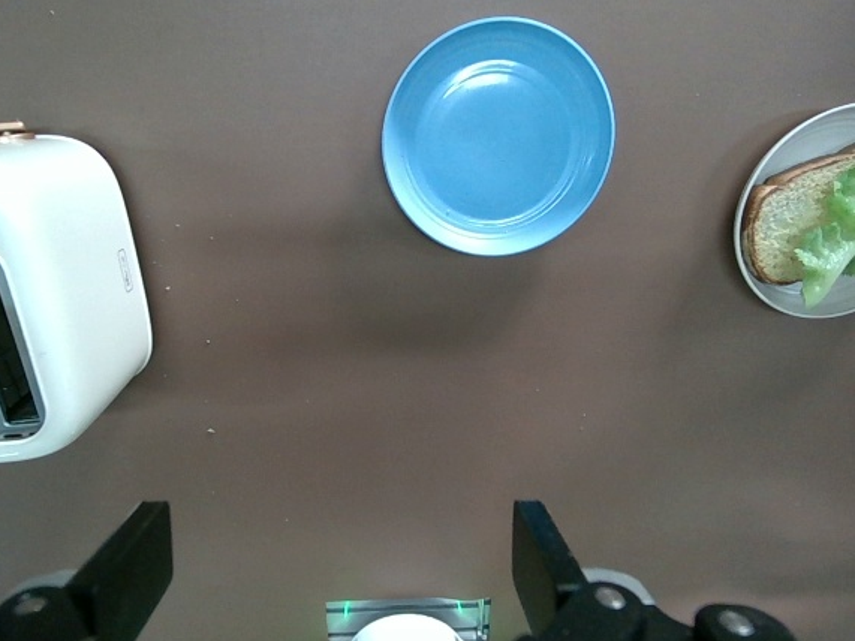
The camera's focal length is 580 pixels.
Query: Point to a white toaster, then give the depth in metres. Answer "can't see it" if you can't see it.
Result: x=45, y=289, 0.390 metres
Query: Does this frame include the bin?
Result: no
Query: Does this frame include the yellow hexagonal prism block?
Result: no
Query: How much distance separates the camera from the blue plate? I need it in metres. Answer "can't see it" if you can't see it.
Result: 0.510 metres
